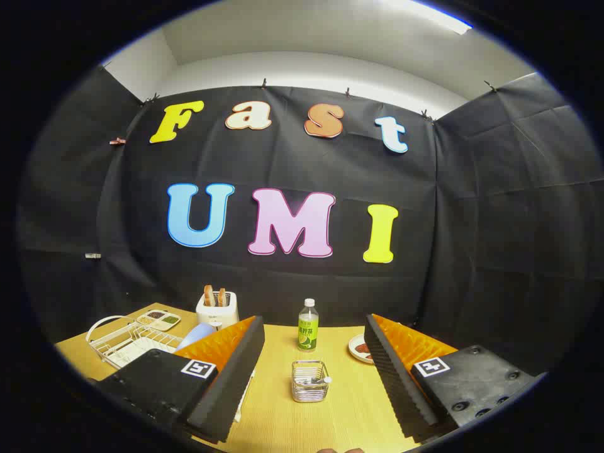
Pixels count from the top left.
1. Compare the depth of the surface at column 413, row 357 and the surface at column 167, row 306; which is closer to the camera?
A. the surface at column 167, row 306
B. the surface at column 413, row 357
B. the surface at column 413, row 357
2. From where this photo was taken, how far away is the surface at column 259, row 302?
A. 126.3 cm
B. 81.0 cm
B. 81.0 cm
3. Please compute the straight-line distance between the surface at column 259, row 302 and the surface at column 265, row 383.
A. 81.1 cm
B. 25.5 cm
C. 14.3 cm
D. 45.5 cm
D. 45.5 cm
